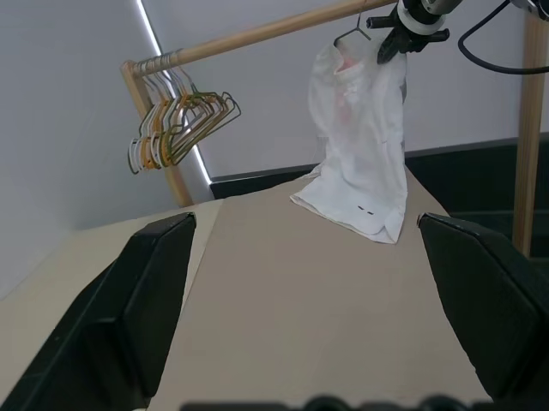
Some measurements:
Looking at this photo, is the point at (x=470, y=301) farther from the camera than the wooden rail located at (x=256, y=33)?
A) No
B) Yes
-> A
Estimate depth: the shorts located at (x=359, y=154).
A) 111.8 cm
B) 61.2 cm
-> B
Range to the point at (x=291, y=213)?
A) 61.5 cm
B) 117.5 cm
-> A
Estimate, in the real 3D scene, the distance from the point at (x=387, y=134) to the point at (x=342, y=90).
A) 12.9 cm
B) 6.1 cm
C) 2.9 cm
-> A
